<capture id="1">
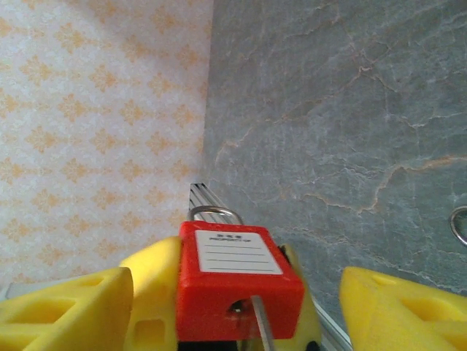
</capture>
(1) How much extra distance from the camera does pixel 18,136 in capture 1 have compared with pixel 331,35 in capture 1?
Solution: Close to 0.301 m.
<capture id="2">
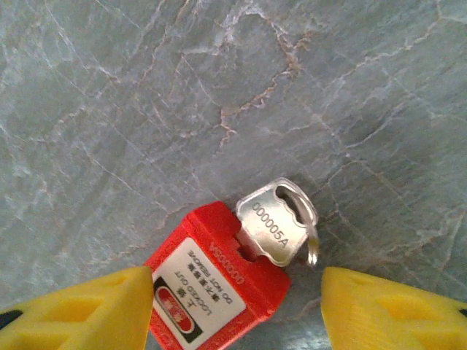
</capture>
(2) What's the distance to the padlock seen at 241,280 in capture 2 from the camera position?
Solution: Somewhere near 0.082 m.
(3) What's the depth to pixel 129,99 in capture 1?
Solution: About 0.658 m.
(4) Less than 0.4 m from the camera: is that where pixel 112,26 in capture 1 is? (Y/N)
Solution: N.
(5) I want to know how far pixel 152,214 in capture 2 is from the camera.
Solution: About 0.119 m.
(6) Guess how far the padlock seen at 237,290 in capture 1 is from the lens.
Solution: Depth: 0.083 m.
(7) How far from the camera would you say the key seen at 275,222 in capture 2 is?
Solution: It's about 0.087 m away.
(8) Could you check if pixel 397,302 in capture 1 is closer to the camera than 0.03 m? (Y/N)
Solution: N.
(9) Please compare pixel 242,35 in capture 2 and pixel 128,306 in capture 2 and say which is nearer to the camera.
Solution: Pixel 128,306 in capture 2 is in front.
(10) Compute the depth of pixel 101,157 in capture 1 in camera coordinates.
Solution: Looks like 0.667 m.
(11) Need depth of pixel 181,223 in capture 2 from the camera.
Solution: 0.089 m, roughly.
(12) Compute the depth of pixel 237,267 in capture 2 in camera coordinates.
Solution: 0.083 m from the camera.
